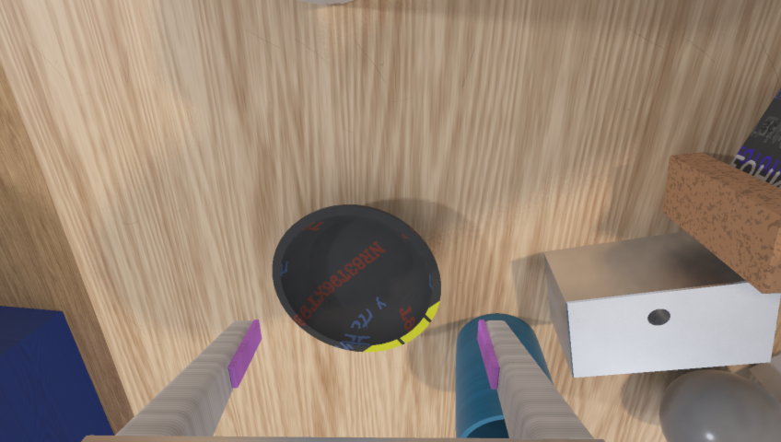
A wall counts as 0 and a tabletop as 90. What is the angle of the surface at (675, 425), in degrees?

12

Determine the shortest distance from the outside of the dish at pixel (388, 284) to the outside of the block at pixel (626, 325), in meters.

0.050

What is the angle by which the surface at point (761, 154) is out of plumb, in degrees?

0

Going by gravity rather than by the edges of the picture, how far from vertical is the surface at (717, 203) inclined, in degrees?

0

